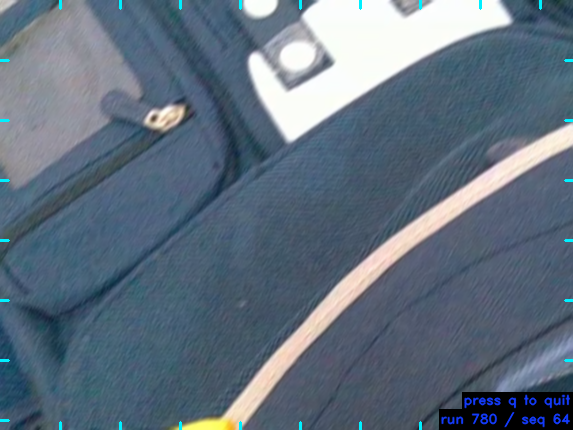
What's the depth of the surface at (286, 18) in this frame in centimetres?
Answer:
24.2cm
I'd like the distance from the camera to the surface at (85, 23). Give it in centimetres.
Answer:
27.2cm
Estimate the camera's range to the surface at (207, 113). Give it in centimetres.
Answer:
23.5cm
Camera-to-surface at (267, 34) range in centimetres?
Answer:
24.2cm
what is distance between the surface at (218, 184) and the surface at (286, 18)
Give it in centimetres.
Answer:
8.2cm
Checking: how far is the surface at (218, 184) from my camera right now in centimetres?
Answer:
22.1cm
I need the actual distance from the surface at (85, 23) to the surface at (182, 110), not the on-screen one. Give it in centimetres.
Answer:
7.7cm
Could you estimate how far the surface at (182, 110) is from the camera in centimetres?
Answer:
24.0cm
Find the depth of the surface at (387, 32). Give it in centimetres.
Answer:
22.7cm
